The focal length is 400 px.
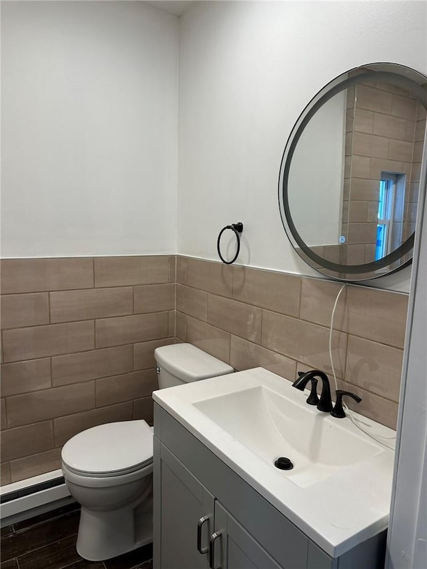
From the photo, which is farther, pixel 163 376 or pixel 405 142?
pixel 163 376

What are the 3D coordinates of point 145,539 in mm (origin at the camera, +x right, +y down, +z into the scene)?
(-317, 1186, 1871)

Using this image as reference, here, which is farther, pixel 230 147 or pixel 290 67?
pixel 230 147

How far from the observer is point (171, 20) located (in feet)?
7.04

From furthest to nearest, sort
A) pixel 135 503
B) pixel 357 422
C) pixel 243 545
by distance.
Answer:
pixel 135 503 > pixel 357 422 > pixel 243 545

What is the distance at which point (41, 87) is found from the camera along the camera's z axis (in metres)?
1.84

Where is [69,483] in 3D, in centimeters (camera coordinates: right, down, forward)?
(-60, 83, 169)

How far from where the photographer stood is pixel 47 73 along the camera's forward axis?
1.84 metres

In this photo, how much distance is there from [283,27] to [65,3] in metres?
1.05

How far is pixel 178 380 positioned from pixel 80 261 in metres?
0.77

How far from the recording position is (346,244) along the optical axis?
1.31m

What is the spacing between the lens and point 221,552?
3.70ft

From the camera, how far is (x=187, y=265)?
2217 mm

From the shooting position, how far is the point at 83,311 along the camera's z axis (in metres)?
2.06

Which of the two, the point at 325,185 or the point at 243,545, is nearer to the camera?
the point at 243,545

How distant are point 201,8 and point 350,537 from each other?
2229mm

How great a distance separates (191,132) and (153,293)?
2.93 feet

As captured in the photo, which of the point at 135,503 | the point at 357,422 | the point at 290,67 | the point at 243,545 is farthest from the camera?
the point at 135,503

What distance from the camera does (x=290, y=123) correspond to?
152 centimetres

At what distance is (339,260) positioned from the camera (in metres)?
1.33

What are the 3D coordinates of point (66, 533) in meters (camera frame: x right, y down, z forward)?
(-0.69, 1.17, 1.90)

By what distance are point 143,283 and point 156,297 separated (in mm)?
114

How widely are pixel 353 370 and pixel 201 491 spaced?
0.61m
